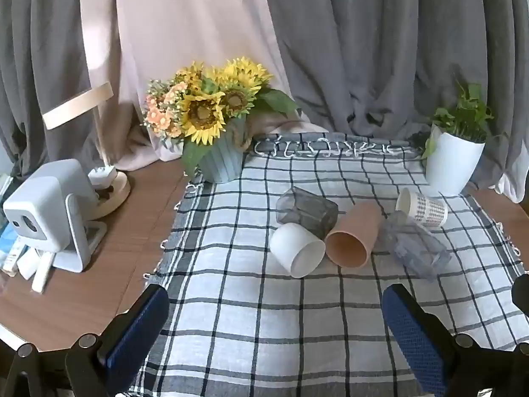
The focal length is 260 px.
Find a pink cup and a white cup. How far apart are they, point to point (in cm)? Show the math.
Pink cup: at (347, 231), depth ≈ 36.0 cm
White cup: at (298, 250), depth ≈ 35.0 cm
Offset in the image plane ≈ 7.6 cm
Depth offset = 36.0 - 35.0 = 1.0 cm
Distance = sqrt(offset in the image plane^2 + depth offset^2) = sqrt(7.6^2 + 1.0^2) = 7.7 cm
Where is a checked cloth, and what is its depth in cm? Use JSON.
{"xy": [256, 344], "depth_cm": 30.8}
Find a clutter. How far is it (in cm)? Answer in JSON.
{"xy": [298, 206], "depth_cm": 51.7}
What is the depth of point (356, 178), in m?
0.584
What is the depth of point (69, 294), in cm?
35.8
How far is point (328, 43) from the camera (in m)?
0.474
